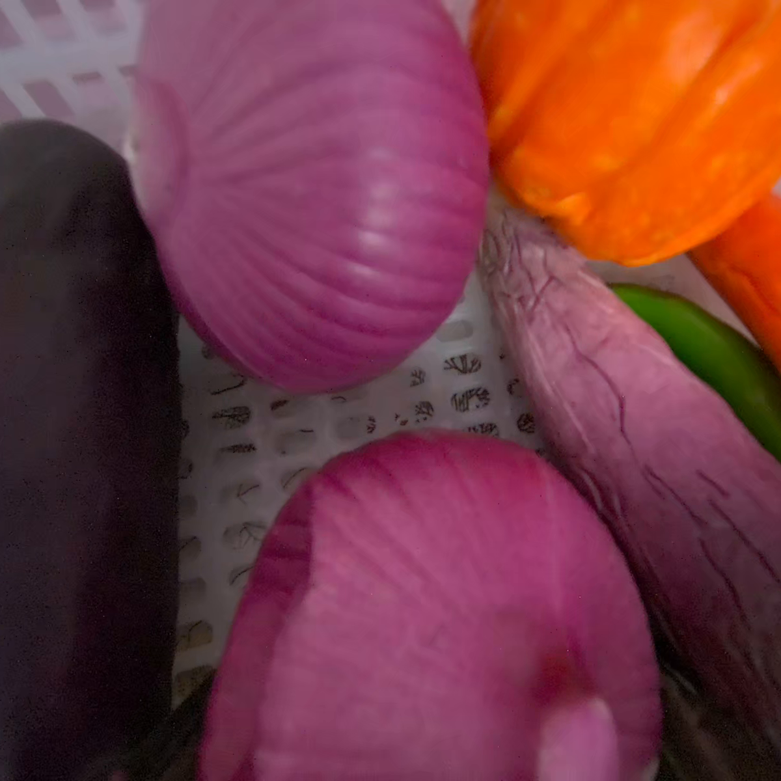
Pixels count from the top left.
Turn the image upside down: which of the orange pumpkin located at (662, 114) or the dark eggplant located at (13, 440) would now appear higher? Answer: the dark eggplant
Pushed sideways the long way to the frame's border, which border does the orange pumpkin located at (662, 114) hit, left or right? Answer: left
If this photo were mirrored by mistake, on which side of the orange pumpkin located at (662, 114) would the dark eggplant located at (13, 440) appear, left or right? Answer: right
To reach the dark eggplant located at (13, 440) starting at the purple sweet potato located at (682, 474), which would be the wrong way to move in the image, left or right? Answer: right
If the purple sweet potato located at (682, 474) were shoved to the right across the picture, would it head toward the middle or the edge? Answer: the edge
